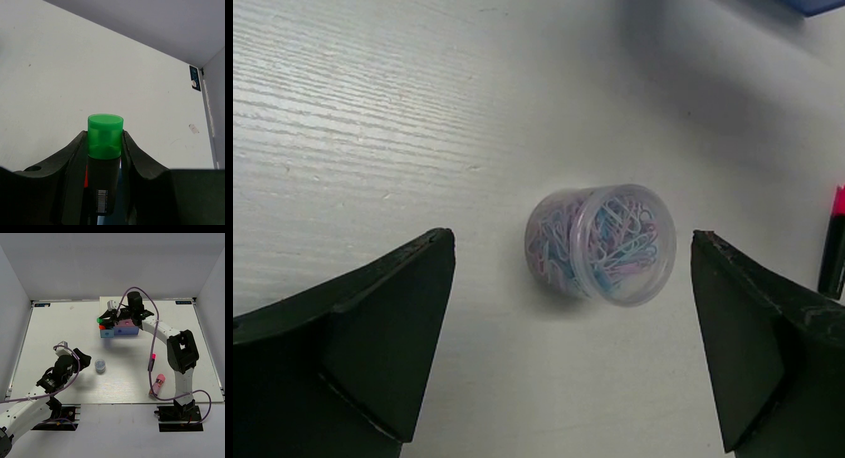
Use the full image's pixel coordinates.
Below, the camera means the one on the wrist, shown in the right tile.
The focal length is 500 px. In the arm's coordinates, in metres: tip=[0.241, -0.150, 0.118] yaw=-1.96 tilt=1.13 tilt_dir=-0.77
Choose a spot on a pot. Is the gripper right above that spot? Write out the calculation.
Pot: at (602, 245)
Going straight down, the gripper lands at: (437, 241)
Error right in the image ≈ 0.060 m
Error up in the image ≈ -0.001 m
Image right, in the arm's axes = (cos(yaw), sin(yaw)) = (cos(-1.96), sin(-1.96)) = (-0.379, -0.925)
Image up, in the arm's axes = (-sin(yaw), cos(yaw)) = (0.925, -0.379)
Move = error right × image right + error up × image up = 0.060 × (-0.379, -0.925) + (-0.001) × (0.925, -0.379) = (-0.024, -0.055) m
New position = tip + move = (0.241, -0.150) + (-0.024, -0.055) = (0.217, -0.205) m
Distance to move = √((-0.024)² + (-0.055)²) = 0.060 m
Lined up (within 0.02 m)? 0.060 ≥ 0.02, so no
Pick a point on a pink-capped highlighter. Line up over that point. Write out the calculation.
Pink-capped highlighter: at (843, 236)
Going straight down, the gripper lands at: (437, 241)
Error right in the image ≈ 0.356 m
Error up in the image ≈ 0.005 m
Image right, in the arm's axes = (cos(yaw), sin(yaw)) = (cos(-1.96), sin(-1.96)) = (-0.379, -0.925)
Image up, in the arm's axes = (-sin(yaw), cos(yaw)) = (0.925, -0.379)
Move = error right × image right + error up × image up = 0.356 × (-0.379, -0.925) + 0.005 × (0.925, -0.379) = (-0.130, -0.331) m
New position = tip + move = (0.241, -0.150) + (-0.130, -0.331) = (0.111, -0.481) m
Distance to move = √((-0.130)² + (-0.331)²) = 0.356 m
Lined up to begin with (within 0.02 m)? 0.356 ≥ 0.02, so no
